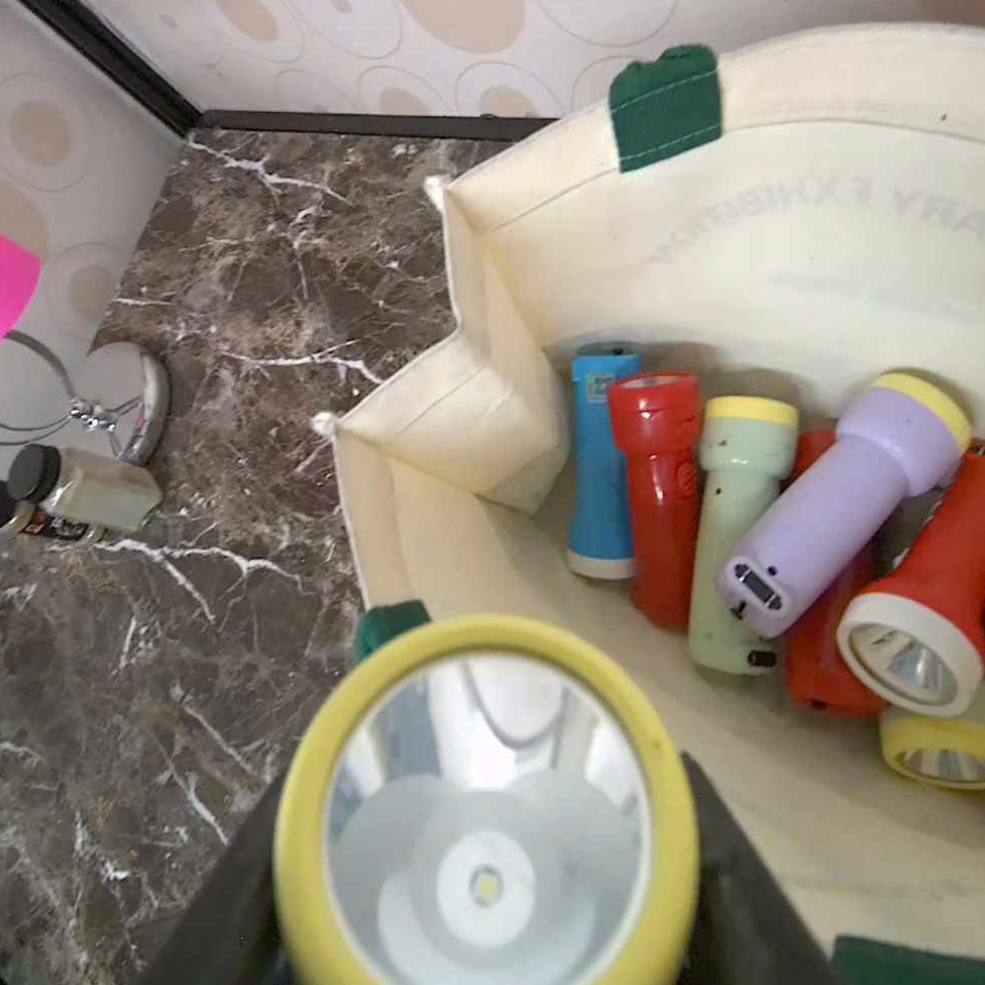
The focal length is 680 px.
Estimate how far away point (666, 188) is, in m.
0.272
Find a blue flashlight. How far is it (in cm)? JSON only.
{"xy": [608, 360], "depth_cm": 36.3}
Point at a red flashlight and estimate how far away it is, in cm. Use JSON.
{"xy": [655, 403], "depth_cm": 32.6}
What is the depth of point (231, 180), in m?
0.688
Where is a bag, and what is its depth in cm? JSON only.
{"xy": [951, 201], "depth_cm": 23.1}
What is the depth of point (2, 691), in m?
0.609
